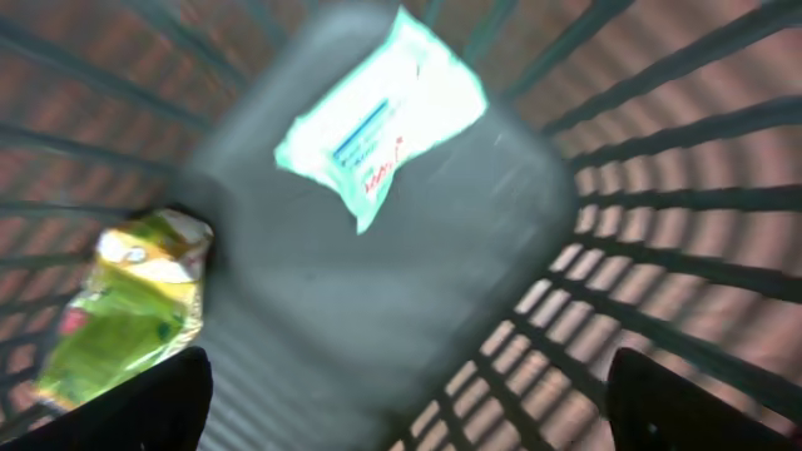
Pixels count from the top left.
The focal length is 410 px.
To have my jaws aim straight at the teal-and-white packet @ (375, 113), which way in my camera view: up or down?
up
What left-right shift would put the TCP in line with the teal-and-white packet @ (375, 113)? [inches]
left by 0.7
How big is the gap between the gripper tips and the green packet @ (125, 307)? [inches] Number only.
8.9
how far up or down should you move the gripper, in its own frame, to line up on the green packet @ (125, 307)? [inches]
down by 3.2
